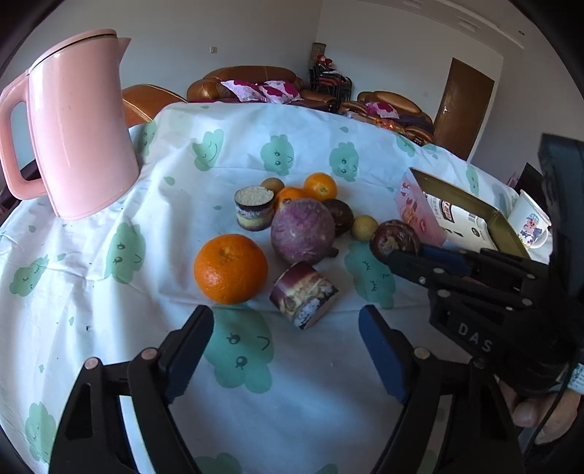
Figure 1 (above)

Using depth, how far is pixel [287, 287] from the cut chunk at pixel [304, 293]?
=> 1.1 centimetres
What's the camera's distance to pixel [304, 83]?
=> 320.0 centimetres
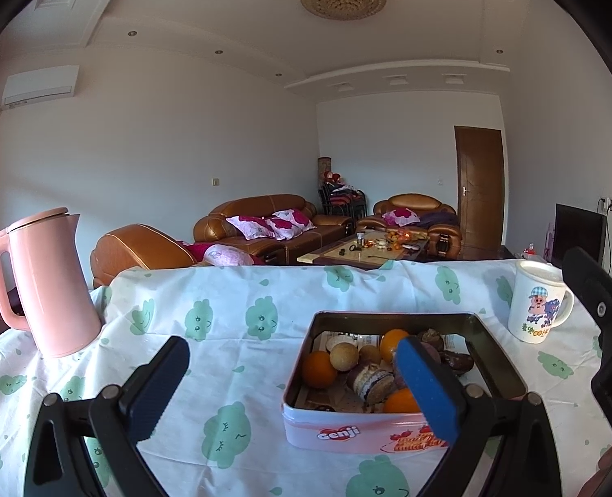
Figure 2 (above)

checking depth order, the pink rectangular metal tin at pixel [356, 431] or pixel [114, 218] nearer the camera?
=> the pink rectangular metal tin at pixel [356, 431]
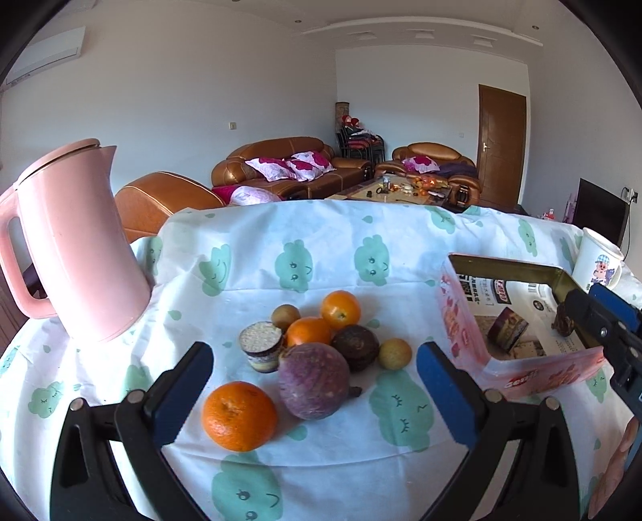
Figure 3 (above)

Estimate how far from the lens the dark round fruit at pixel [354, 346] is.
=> 17.5 centimetres
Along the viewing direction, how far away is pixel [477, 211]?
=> 33.0 centimetres
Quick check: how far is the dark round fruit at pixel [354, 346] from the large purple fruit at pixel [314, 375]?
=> 5.6 centimetres
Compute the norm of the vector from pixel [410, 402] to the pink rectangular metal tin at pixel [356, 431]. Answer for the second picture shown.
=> 4.8 centimetres
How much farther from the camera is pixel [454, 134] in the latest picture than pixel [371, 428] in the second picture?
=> 299.6 centimetres
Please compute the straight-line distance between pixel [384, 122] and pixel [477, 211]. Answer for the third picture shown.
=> 431.2 centimetres
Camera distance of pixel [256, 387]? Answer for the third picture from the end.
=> 10.7 centimetres
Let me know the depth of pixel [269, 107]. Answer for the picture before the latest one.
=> 342.2 centimetres
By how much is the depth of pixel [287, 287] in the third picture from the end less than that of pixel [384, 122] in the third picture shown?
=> 351.1 centimetres
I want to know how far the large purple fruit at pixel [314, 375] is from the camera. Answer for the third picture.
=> 12.8 centimetres
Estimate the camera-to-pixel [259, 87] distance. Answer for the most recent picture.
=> 239.0 centimetres
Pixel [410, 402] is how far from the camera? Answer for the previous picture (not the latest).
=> 14.9 centimetres
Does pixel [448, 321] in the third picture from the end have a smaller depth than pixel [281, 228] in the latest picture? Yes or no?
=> yes
